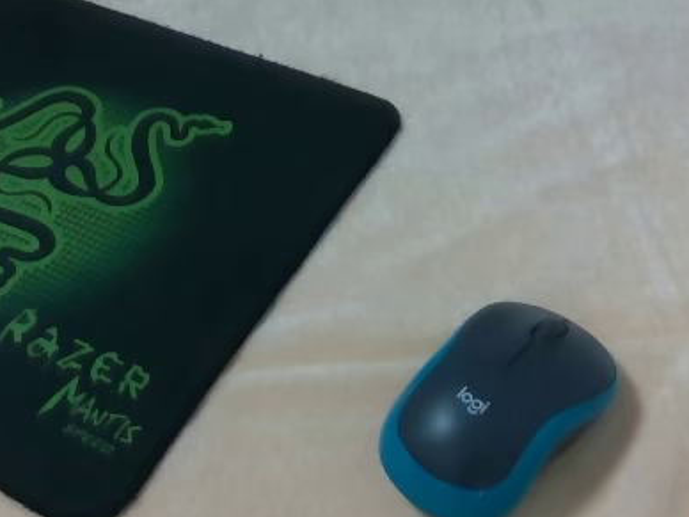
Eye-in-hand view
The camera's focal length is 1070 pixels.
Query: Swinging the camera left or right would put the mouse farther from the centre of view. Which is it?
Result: left
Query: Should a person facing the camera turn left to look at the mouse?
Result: yes
